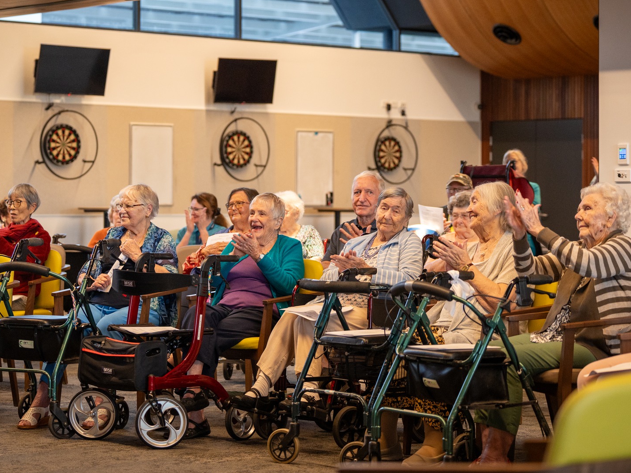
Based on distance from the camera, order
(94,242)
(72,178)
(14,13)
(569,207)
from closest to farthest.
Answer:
(94,242) < (14,13) < (72,178) < (569,207)

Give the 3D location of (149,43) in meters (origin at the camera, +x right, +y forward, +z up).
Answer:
(-1.99, 11.82, 2.31)

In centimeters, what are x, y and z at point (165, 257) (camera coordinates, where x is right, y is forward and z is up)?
(-75, 492, -10)

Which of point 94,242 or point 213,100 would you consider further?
point 213,100

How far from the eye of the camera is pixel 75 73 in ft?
36.9

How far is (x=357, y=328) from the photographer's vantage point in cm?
463

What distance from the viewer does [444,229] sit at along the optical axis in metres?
6.80

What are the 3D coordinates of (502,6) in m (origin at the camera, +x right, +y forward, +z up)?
(2.21, 11.87, 2.73)

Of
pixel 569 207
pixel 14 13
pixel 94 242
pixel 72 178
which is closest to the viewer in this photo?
pixel 94 242

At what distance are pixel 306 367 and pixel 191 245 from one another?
3215 millimetres

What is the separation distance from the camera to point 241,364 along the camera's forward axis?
6.67 meters

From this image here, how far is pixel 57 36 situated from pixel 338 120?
3.82 metres

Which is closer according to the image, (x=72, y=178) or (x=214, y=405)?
(x=214, y=405)

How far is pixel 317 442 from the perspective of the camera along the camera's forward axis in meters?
4.64

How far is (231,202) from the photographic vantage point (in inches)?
224

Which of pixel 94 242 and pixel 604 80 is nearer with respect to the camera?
pixel 604 80

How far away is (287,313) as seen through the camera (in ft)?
15.1

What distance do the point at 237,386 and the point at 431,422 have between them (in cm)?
253

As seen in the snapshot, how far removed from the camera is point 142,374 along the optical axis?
4367mm

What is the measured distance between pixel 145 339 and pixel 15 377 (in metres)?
1.30

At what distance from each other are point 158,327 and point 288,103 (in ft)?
27.3

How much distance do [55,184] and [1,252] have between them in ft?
17.0

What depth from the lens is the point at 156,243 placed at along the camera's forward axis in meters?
5.31
